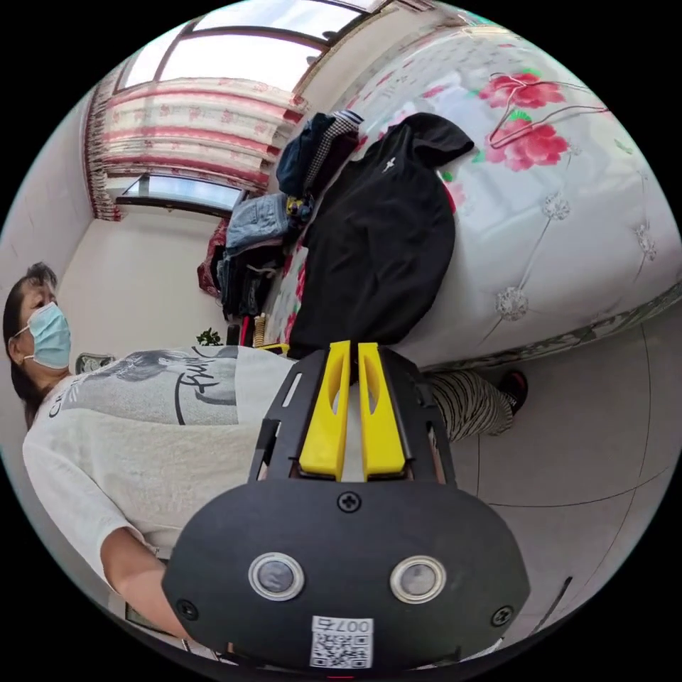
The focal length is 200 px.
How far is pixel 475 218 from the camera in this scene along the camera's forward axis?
0.594 ft

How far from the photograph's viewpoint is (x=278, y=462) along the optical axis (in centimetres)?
6.0

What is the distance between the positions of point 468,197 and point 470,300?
5.88 inches

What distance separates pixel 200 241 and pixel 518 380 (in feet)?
9.95

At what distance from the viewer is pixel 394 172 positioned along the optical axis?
0.922 feet

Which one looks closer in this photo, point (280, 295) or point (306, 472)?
point (306, 472)

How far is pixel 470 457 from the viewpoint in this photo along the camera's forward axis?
0.78 meters

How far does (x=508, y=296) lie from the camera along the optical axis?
0.518ft

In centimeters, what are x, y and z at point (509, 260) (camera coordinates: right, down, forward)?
(17.1, -9.2, 15.1)

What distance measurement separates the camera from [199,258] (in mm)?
1790

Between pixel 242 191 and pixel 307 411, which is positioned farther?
pixel 242 191

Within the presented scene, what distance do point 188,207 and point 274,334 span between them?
180.1 centimetres

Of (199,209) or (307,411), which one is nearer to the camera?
(307,411)

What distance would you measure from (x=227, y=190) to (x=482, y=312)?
2.73m

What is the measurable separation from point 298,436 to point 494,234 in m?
0.26

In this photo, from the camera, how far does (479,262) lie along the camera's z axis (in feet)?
0.59

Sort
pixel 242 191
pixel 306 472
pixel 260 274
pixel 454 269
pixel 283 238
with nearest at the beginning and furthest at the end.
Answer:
pixel 306 472
pixel 454 269
pixel 283 238
pixel 260 274
pixel 242 191

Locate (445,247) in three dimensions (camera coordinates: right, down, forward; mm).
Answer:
(126, -125, 207)

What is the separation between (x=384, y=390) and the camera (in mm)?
86

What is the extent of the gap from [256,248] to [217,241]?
1061mm

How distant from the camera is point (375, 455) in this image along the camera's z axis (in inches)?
2.45

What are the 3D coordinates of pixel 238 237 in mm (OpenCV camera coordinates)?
(-507, -544, 803)

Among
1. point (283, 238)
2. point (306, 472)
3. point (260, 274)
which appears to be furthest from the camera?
point (260, 274)
